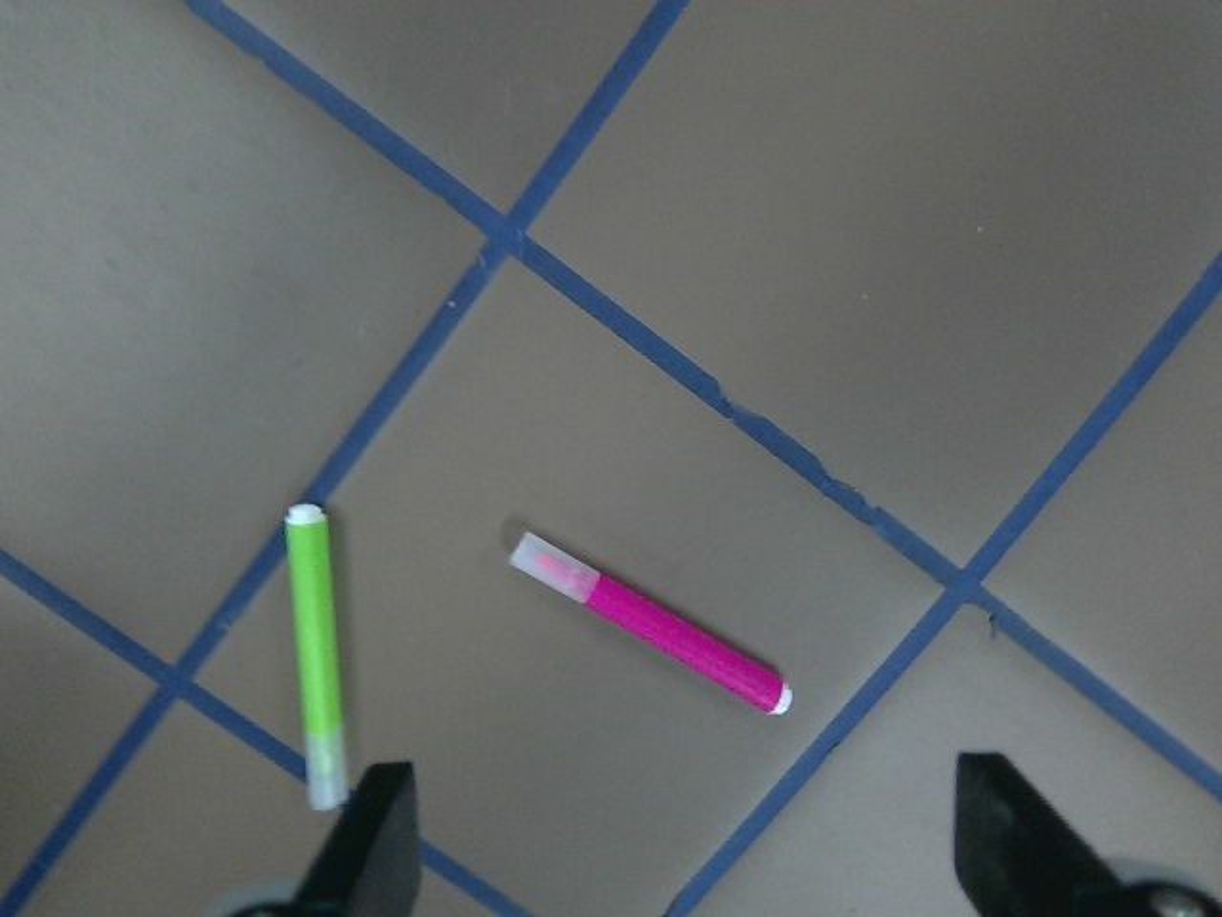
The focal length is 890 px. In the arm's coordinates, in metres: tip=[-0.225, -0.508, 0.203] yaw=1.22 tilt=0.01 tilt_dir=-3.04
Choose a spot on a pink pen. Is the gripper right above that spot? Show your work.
Pink pen: pixel (537, 558)
Where the gripper would land: (646, 543)
Gap right in the picture ≈ -0.045 m
Gap up in the picture ≈ -0.005 m
Picture right, in the arm's axes = (cos(yaw), sin(yaw)) = (cos(1.22), sin(1.22)) = (0.344, 0.939)
Picture up, in the arm's axes = (-sin(yaw), cos(yaw)) = (-0.939, 0.344)
Move = gap right × picture right + gap up × picture up = -0.045 × (0.344, 0.939) + (-0.005) × (-0.939, 0.344) = (-0.011, -0.044) m
Goal = tip + move = (-0.225, -0.508) + (-0.011, -0.044) = (-0.236, -0.552) m
Distance to move = √((-0.011)² + (-0.044)²) = 0.045 m
Lined up (within 0.02 m)? 0.045 ≥ 0.02, so no
